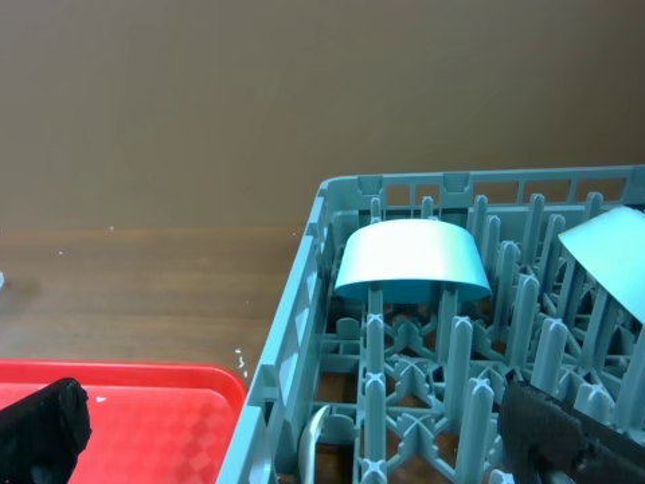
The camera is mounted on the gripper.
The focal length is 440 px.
### From where this photo was taken, how far away is the spot at pixel x=182, y=308? Report lengths in inches.
18.3 inches

### distance from camera to the spot at pixel x=423, y=157? Report lengths in inches.
22.5 inches

### What's the distance from my viewpoint to the spot at pixel x=561, y=432? Report lengths in inches.
3.0 inches

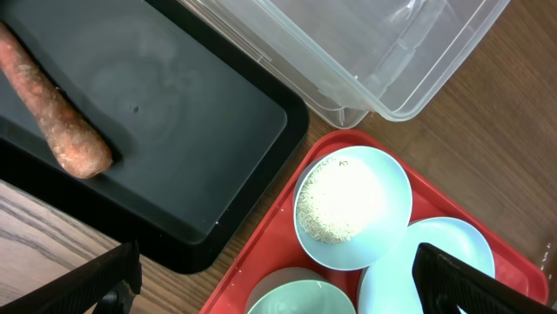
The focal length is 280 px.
### From where this photo was taken, how far away is the spot at pixel x=372, y=273? Report lengths in inches.
12.9 inches

### distance from camera to the spot at pixel x=221, y=224? Report lengths in inches.
11.0 inches

### What's the distance from my viewpoint to the spot at pixel x=529, y=49? Report lengths in inches.
13.2 inches

